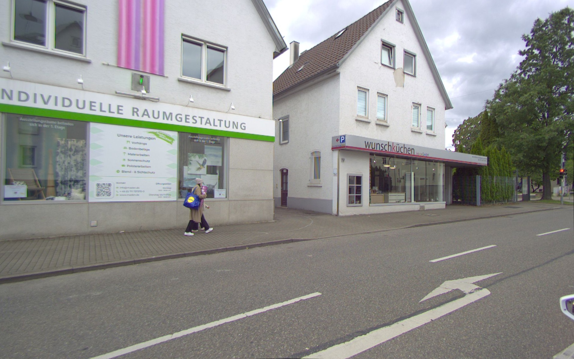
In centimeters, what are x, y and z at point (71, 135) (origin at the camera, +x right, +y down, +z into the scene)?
(-810, -166, 1093)

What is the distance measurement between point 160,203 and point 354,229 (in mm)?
6377

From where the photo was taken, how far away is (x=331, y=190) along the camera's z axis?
45.1 ft

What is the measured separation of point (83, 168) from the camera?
8197 mm

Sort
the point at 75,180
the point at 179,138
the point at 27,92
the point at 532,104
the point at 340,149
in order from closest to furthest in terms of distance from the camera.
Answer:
1. the point at 27,92
2. the point at 75,180
3. the point at 179,138
4. the point at 340,149
5. the point at 532,104

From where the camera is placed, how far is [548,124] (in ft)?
82.5

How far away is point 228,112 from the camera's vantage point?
10.5 metres

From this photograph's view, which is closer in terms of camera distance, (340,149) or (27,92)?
(27,92)

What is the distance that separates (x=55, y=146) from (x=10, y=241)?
3.05m

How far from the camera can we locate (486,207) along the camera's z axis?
708 inches

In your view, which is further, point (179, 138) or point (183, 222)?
point (179, 138)

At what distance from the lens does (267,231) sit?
889cm

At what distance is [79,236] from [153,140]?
3277 millimetres

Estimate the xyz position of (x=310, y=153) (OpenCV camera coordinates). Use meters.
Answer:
(1.13, -1.42, 15.43)

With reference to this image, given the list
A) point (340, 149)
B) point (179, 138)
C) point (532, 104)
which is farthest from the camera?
point (532, 104)

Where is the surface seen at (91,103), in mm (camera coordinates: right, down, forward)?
(-5563, -2111, 8260)

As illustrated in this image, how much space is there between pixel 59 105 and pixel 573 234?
49.4ft

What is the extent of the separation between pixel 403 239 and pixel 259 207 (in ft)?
17.4

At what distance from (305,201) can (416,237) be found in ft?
24.7

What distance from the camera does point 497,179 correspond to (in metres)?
23.4

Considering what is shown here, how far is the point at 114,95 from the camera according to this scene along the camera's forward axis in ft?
28.2

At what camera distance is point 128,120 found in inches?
345

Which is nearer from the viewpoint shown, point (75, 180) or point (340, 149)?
point (75, 180)
